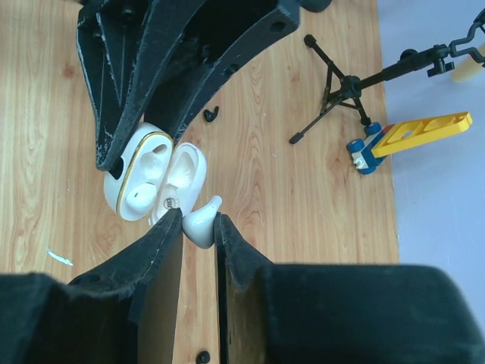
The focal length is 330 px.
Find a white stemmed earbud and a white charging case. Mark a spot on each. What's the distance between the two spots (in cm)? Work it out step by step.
White stemmed earbud: pixel (197, 224), depth ≈ 13.5 cm
White charging case: pixel (157, 183), depth ≈ 17.6 cm
Offset in the image plane ≈ 2.8 cm
Depth offset = 17.6 - 13.5 = 4.1 cm
Total distance = √(offset in the image plane² + depth offset²) = √(2.8² + 4.1²) = 5.0 cm
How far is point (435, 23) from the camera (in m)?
0.580
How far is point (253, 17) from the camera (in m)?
0.152
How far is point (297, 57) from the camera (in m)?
0.551
